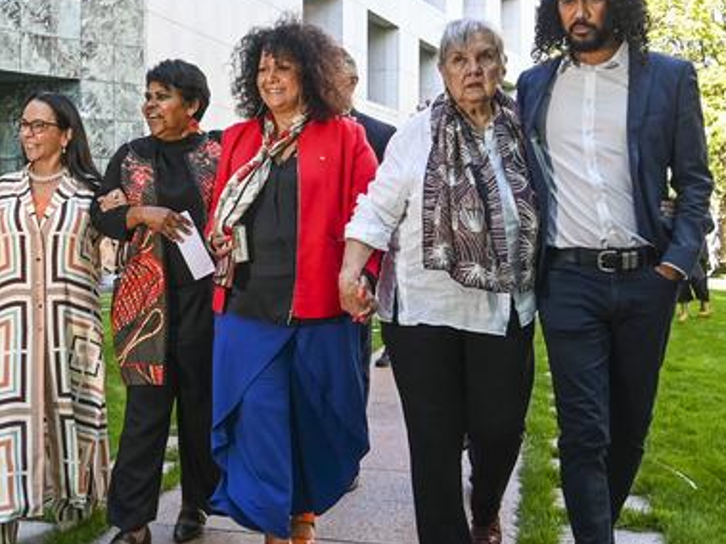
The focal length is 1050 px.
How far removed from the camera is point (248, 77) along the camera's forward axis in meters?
4.01

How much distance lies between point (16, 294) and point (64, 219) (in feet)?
1.14

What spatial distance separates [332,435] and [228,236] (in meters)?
0.81

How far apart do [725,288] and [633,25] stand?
74.0 ft

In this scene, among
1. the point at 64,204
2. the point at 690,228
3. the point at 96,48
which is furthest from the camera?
the point at 96,48

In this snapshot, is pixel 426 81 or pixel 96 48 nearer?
pixel 96 48

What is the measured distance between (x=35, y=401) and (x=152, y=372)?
46 cm

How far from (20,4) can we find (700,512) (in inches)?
654

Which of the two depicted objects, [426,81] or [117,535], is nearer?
[117,535]

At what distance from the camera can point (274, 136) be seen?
3833 millimetres

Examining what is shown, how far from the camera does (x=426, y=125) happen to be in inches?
142

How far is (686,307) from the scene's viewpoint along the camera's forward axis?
658 inches

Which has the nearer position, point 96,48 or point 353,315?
point 353,315

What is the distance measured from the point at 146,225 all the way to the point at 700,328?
11592mm

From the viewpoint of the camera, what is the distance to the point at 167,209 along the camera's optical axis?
3937 millimetres

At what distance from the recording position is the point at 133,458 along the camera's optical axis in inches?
156

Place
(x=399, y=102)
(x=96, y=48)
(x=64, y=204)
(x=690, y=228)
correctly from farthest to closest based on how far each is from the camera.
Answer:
(x=399, y=102), (x=96, y=48), (x=64, y=204), (x=690, y=228)

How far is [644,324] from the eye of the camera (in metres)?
3.45

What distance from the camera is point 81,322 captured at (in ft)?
13.4

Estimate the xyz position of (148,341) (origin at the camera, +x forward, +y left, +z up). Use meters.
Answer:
(4.00, 0.83, -0.27)

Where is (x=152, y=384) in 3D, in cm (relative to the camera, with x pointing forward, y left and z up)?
(400, 81, -43)

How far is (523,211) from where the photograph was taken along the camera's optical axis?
11.4 feet

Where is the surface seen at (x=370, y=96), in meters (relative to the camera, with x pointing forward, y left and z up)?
(33.14, -0.22, 5.50)
